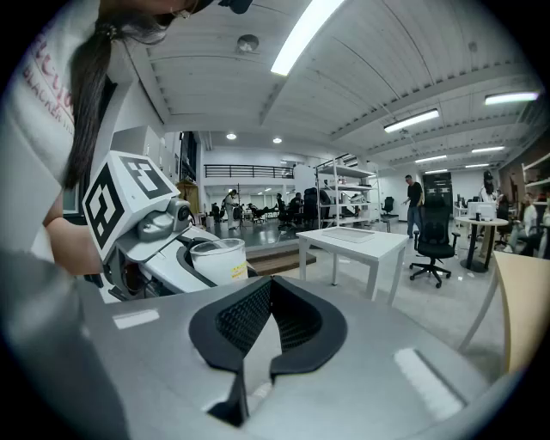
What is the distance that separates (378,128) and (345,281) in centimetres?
344.6

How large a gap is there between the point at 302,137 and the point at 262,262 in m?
2.853

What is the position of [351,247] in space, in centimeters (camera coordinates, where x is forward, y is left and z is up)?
(68.6, -44.1, -17.7)

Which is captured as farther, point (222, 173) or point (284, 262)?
point (222, 173)

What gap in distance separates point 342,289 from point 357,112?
307.6cm

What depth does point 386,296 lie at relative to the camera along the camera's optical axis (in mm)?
1004

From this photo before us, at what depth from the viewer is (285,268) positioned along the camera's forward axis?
1978 mm

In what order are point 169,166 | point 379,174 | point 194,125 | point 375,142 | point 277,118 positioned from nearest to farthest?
point 169,166 < point 194,125 < point 277,118 < point 375,142 < point 379,174

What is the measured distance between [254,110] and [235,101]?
1.297 ft

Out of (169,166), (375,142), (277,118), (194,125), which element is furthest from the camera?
(375,142)

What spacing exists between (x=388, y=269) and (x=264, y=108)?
333.0cm

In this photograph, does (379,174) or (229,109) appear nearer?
(229,109)

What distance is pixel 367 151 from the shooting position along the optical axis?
351.3 centimetres

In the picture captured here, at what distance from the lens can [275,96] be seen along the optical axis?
1.506 metres

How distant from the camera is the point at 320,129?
2648mm

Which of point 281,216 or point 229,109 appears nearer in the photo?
point 229,109

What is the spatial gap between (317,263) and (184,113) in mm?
3574

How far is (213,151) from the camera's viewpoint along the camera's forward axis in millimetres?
5701

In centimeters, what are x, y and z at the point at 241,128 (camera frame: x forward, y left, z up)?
(216.8, 64.1, 171.2)

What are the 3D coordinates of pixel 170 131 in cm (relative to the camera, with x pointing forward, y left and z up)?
(175.3, 194.1, 159.1)

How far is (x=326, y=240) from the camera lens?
35.62 inches

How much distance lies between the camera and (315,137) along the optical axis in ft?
9.068

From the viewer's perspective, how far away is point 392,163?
4195 mm
